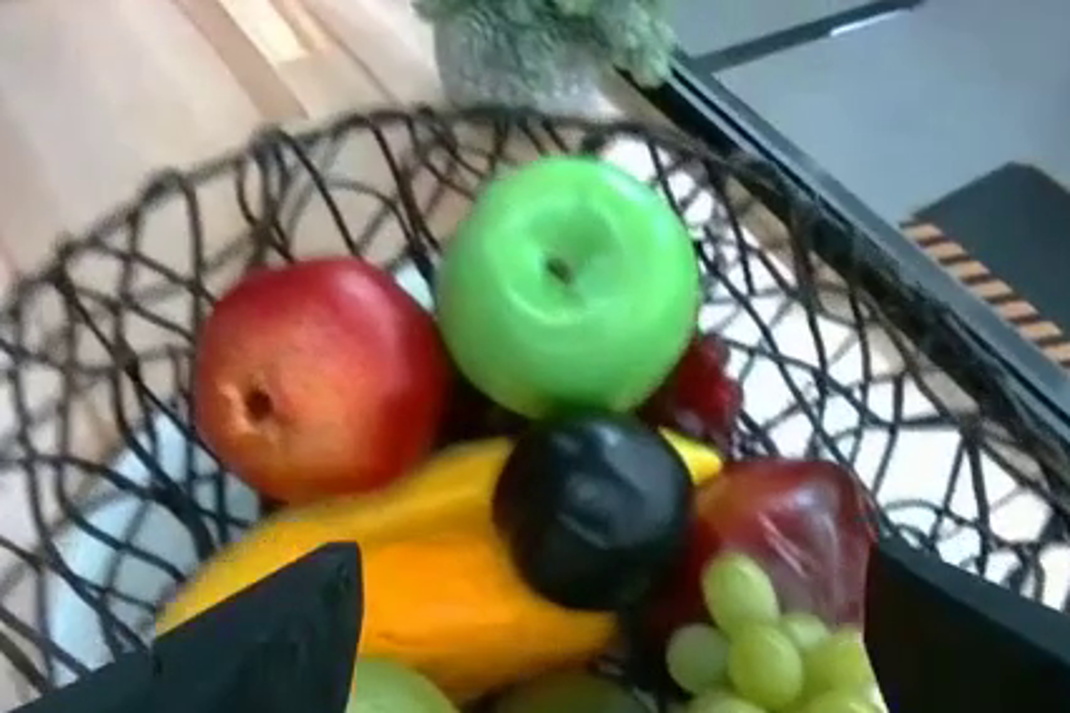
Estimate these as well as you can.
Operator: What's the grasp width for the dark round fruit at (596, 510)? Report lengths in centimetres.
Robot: 5.4 centimetres
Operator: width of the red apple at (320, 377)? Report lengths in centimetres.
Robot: 7.4 centimetres
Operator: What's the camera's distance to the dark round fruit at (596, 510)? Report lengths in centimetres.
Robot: 21.8 centimetres
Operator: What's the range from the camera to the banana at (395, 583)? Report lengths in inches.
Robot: 9.4 inches
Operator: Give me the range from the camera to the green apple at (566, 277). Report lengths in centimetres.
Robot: 23.8 centimetres
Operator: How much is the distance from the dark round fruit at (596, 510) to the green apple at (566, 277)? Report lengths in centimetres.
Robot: 7.0 centimetres
